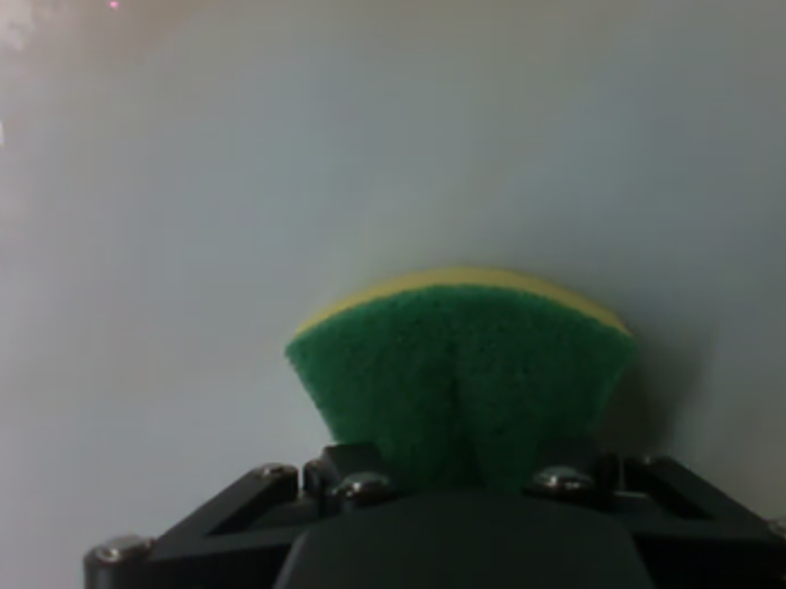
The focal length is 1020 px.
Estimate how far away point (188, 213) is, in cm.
26.3
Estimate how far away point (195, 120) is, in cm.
26.2
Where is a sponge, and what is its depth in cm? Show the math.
Location: (459, 366)
Opposite edges: (298, 375), (614, 383)
Span in pixels = sqrt((614 - 298)^2 + (383 - 375)^2) = 316 px
Physical span: about 5.7 cm
Distance from the camera = focal length * physical span / span in pixels = 1020 * 5.7 / 316 = 18.4 cm
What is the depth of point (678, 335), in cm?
26.5
